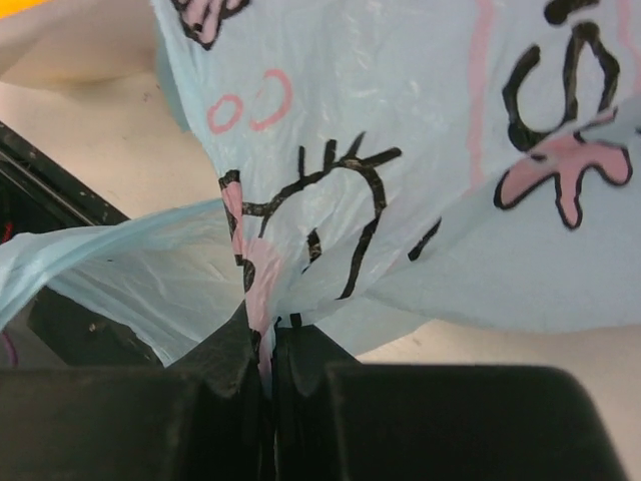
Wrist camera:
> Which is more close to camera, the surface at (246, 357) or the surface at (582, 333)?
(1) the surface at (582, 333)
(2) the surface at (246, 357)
(2)
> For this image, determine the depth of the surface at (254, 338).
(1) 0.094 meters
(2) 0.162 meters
(1)
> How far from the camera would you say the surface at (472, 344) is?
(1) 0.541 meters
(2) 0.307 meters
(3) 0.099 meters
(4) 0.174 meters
(2)
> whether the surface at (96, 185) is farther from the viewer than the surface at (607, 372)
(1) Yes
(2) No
(1)
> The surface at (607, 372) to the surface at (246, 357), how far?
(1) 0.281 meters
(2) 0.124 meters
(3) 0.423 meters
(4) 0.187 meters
(1)
